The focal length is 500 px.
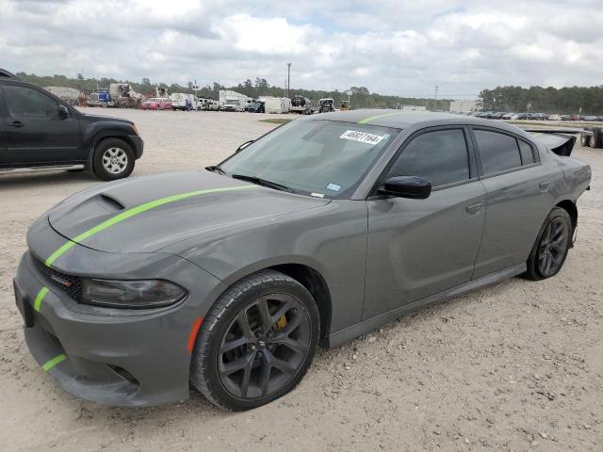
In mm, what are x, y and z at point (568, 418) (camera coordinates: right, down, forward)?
(1458, 1051, 2715)

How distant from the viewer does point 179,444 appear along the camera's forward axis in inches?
94.1

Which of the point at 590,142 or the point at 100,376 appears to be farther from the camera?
the point at 590,142

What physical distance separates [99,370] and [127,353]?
21 centimetres

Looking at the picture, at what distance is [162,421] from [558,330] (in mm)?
2917

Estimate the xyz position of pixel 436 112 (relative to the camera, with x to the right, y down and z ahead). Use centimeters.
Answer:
(112, -94, 411)

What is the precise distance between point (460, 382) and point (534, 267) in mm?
1999

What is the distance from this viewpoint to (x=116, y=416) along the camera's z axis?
2.56 m

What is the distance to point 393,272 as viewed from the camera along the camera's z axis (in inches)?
124

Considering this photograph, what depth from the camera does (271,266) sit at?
8.63 ft

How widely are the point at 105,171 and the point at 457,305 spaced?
691 cm

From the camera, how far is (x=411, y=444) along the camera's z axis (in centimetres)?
247

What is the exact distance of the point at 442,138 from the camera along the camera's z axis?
360 centimetres

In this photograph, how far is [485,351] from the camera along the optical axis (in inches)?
134

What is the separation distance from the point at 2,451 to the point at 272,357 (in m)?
1.32

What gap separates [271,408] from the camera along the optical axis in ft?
8.82

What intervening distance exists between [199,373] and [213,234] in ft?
2.21

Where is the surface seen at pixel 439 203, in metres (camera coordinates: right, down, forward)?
(0.93, -0.15, 3.37)

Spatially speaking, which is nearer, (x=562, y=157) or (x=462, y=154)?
(x=462, y=154)

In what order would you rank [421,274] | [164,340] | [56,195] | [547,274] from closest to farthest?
[164,340], [421,274], [547,274], [56,195]

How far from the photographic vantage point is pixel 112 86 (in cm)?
6325

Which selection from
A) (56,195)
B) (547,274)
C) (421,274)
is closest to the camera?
(421,274)

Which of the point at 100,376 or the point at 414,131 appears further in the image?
the point at 414,131
